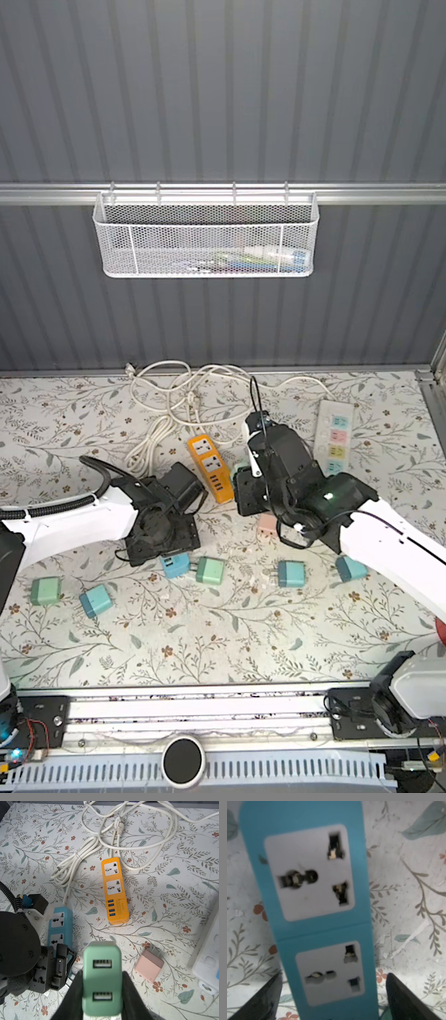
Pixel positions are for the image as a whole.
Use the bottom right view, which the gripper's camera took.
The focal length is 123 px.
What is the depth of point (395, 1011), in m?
0.082
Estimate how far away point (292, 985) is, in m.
0.067
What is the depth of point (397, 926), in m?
0.099
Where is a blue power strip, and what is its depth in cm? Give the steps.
Position in the image: (319, 918)
Endpoints: (267, 913), (370, 905)
Apparent size = sqrt((370 - 267)^2 + (913 - 905)^2) = 103 px
True size ≈ 4.8 cm
Depth = focal length * true size / apparent size = 123 * 4.8 / 103 = 5.7 cm
